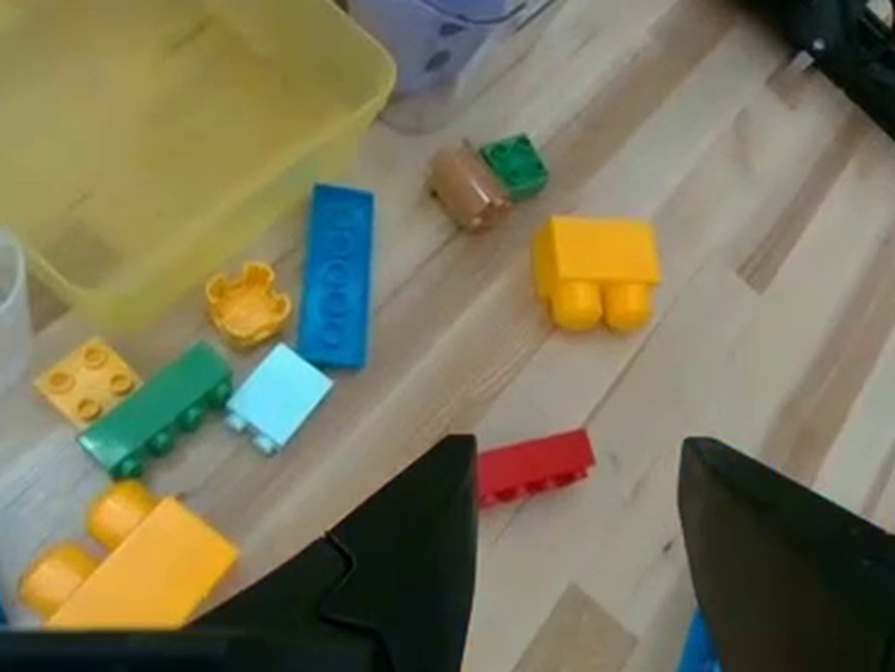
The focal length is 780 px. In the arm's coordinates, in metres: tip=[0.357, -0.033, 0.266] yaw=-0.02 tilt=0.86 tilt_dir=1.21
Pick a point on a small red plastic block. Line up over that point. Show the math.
Small red plastic block: at (531, 466)
Going straight down, the gripper lands at: (312, 637)
Gap right in the image ~ 0.089 m
Gap up in the image ~ 0.078 m
Image right, in the arm's axes = (cos(yaw), sin(yaw)) = (cos(-0.02), sin(-0.02)) = (1.000, -0.020)
Image up, in the arm's axes = (-sin(yaw), cos(yaw)) = (0.020, 1.000)
Move = gap right * image right + gap up * image up = 0.089 * (1.000, -0.020) + 0.078 * (0.020, 1.000) = (0.091, 0.076) m
Goal = tip + move = (0.357, -0.033) + (0.091, 0.076) = (0.448, 0.043) m
Length of the move = sqrt(0.091**2 + 0.076**2) = 0.119 m
Lined up before moving (within 0.02 m)? 0.119 >= 0.02, so no
